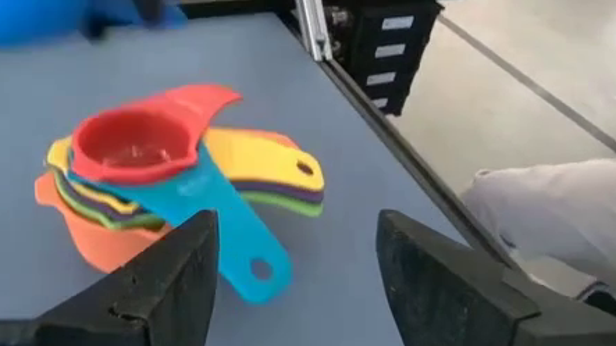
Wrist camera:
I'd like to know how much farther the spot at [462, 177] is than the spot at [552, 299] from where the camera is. 154.8 cm.
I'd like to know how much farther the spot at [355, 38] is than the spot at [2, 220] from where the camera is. 31.7 cm.
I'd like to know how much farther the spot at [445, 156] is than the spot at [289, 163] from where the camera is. 144.1 cm.
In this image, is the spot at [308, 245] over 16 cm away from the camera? Yep.
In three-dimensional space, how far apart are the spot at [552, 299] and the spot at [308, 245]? 21.3 cm.
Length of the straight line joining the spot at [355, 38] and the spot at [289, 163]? 37.0 cm.
